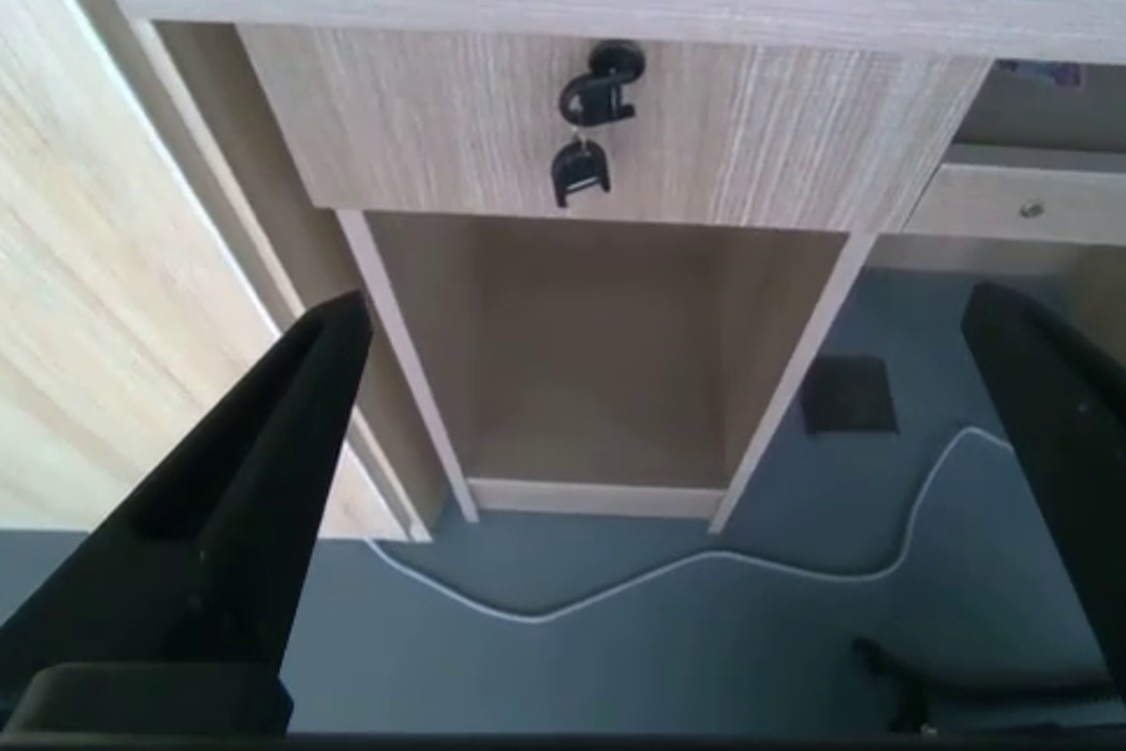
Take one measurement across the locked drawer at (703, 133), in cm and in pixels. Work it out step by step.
Actual size ≈ 27.5 cm
Edges: (279, 115), (945, 144)
Size in pixels = √((945 - 279)² + (144 - 115)²) = 667 px
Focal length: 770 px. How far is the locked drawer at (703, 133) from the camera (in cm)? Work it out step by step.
Depth = focal length × actual size / size in pixels = 770 × 27.5 / 667 = 31.7 cm
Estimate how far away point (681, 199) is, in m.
0.348
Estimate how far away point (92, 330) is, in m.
0.426
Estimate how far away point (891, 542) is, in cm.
86.0
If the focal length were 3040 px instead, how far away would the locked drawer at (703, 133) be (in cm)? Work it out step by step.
Depth = focal length × actual size / size in pixels = 3040 × 27.5 / 667 = 125.3 cm
